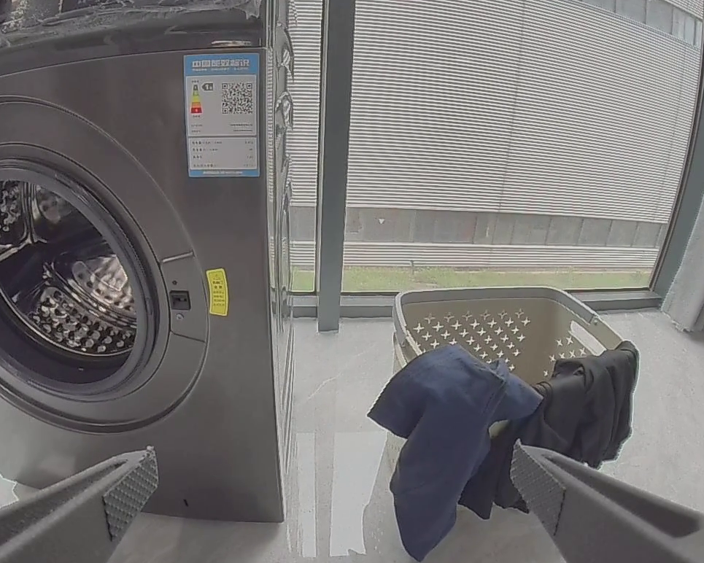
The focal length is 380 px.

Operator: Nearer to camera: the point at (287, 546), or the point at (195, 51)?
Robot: the point at (195, 51)
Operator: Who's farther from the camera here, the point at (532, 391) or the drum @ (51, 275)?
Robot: the drum @ (51, 275)
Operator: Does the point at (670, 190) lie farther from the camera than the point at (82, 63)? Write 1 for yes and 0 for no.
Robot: 1
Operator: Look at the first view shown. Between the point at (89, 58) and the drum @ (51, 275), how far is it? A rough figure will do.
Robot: 20 in
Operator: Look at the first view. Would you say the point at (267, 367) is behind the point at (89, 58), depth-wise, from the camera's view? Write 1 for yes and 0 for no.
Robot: 1
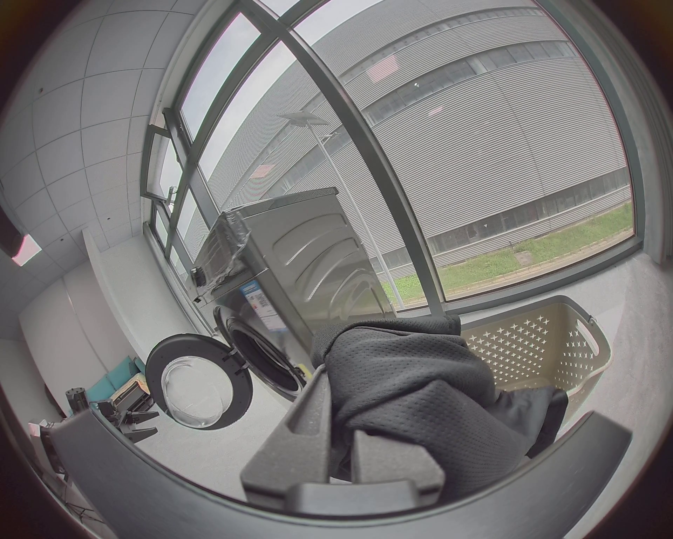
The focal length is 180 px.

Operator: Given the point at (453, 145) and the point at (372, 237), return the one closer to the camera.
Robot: the point at (453, 145)
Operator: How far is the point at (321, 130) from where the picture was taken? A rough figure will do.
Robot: 33 in
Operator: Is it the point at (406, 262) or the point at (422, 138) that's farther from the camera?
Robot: the point at (406, 262)
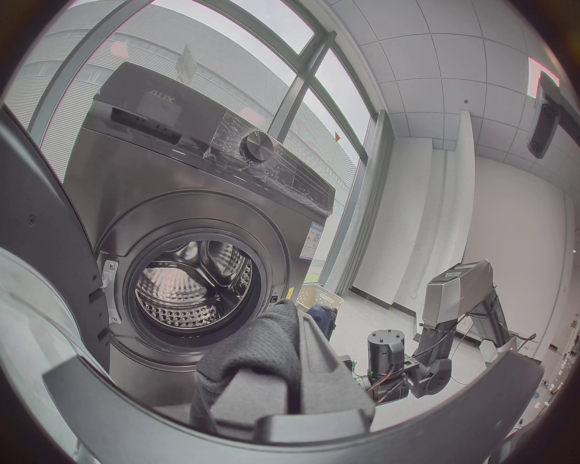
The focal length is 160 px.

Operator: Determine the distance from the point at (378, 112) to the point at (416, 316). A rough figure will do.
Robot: 126 in
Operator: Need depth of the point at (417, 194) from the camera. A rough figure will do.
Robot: 77 in
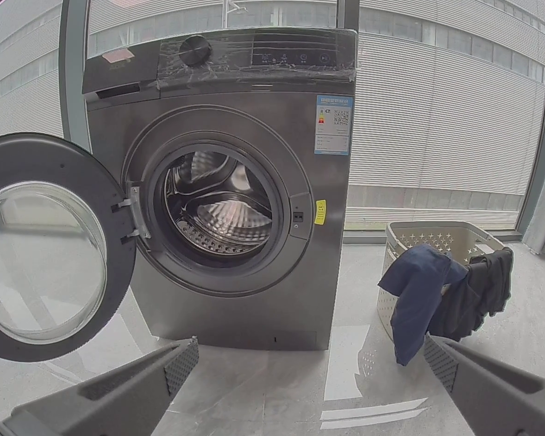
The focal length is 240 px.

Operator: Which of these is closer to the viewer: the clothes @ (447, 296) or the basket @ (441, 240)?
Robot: the clothes
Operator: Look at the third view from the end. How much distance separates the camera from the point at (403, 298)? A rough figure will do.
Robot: 42 in
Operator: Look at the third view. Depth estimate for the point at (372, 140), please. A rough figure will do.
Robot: 78 in
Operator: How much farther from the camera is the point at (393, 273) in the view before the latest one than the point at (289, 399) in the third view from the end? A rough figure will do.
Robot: 55 in
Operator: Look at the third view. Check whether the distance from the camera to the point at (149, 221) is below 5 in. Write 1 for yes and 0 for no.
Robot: 0
